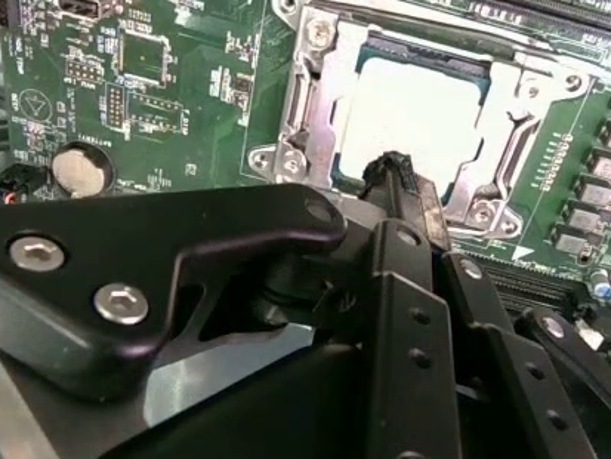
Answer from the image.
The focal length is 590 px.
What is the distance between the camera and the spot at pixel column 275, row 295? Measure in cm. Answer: The spot at pixel column 275, row 295 sits about 11.1 cm away.
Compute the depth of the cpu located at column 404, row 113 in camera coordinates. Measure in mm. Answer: Looks like 191 mm.
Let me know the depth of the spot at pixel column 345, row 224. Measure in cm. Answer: Roughly 11.7 cm.
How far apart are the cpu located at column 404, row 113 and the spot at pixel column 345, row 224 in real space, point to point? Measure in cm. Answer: Approximately 8.6 cm.
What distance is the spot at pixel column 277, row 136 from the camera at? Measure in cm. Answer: I'd say 21.2 cm.
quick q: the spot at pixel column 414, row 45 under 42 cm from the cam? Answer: Yes
